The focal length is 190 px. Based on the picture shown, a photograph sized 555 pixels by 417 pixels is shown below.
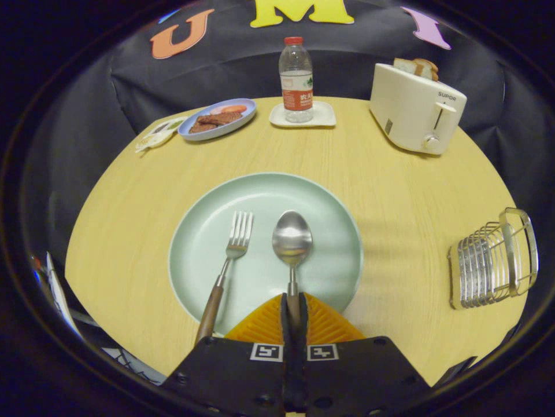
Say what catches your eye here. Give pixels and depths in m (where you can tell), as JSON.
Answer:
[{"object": "fork", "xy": [226, 266], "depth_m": 0.177}, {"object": "wire cutlery holder", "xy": [492, 260]}, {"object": "spoon", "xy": [291, 244], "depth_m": 0.175}, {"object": "pale green plate", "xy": [200, 244], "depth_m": 0.204}, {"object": "tabletop", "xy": [403, 191], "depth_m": 0.217}]

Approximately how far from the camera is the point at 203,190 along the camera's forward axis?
268 millimetres

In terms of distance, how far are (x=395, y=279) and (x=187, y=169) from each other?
37.1 centimetres

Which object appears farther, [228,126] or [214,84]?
[214,84]

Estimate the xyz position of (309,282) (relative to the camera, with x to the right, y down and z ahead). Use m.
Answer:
(0.029, 0.082, 0.165)

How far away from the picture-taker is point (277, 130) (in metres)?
0.348

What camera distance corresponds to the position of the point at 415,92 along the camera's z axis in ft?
0.521

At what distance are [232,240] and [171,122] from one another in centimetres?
52.7

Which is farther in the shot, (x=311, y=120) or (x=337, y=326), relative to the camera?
(x=311, y=120)

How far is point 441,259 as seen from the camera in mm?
149

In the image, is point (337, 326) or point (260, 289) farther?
point (260, 289)

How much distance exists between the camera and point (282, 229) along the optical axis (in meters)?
0.186

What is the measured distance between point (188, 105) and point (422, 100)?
805 millimetres

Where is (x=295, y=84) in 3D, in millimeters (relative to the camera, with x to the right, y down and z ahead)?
(23, -259, 264)

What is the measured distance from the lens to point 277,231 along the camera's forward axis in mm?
188

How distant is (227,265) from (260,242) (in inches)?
1.81

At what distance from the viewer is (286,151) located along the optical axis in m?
0.297

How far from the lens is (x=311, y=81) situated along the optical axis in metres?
0.266
